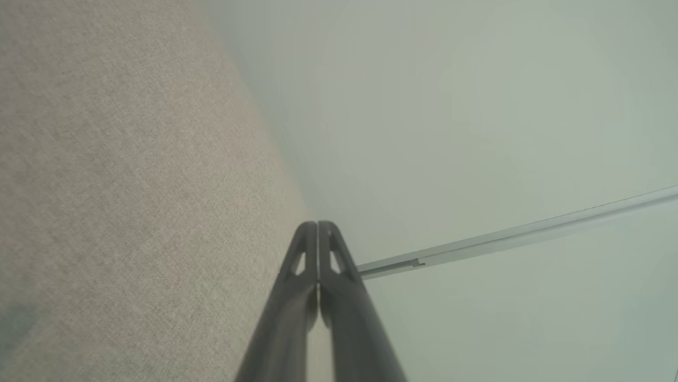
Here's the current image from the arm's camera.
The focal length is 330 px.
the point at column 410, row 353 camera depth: 109.8cm.
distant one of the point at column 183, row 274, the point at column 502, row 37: The point at column 502, row 37.
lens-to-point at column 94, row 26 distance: 18.8cm.
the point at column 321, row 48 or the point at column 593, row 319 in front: The point at column 321, row 48.
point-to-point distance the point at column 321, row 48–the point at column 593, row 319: 108.5cm.
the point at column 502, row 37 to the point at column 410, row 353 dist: 95.8cm.
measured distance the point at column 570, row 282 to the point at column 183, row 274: 106.3cm.
